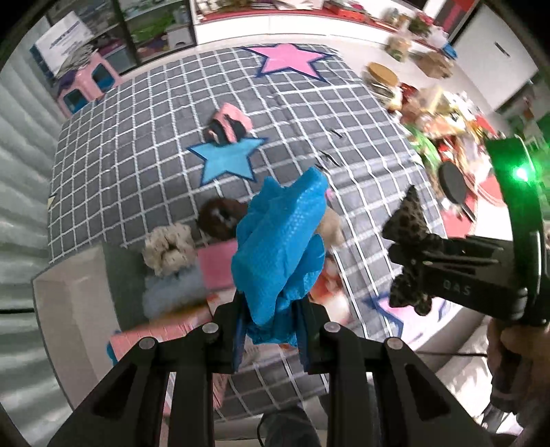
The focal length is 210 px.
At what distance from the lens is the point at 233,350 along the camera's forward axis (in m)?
0.07

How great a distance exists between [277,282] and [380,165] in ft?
1.08

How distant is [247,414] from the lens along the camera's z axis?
8.76 inches

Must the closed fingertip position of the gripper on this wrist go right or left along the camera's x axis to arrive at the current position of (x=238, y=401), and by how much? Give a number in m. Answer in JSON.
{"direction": "left", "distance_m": 0.047}

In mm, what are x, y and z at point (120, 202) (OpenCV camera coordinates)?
(-247, -51, 280)

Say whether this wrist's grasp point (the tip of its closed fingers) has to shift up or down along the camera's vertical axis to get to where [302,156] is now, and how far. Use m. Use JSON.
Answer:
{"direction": "up", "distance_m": 0.153}

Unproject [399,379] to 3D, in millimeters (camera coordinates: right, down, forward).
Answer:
(41, 46, 46)

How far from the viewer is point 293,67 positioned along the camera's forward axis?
0.35m

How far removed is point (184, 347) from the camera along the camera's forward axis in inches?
2.56

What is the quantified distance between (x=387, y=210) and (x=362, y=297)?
0.14 meters

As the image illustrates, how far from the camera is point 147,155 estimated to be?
0.30 metres

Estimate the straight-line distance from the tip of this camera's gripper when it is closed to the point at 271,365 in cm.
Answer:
17.9

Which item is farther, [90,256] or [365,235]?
[365,235]

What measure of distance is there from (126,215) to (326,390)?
15.96 inches

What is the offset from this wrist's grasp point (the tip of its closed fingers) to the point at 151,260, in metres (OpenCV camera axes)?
(-0.149, -0.001, 0.099)

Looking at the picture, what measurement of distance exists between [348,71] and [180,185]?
17.83 inches

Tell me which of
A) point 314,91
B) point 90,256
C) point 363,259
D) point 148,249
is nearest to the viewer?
point 90,256

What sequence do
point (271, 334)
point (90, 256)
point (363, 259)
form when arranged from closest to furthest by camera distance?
point (271, 334) → point (90, 256) → point (363, 259)

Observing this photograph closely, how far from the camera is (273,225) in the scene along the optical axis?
7.8 cm

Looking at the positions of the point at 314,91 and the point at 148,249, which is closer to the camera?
the point at 148,249

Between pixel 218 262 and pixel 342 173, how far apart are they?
22.6 cm

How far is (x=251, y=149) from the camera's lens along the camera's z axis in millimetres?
307

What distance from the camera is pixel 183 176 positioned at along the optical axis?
294 millimetres

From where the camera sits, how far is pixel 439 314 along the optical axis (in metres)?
0.29

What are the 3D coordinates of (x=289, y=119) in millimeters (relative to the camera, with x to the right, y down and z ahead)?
(31, -194, 324)

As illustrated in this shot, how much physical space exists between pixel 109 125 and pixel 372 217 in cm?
53.6
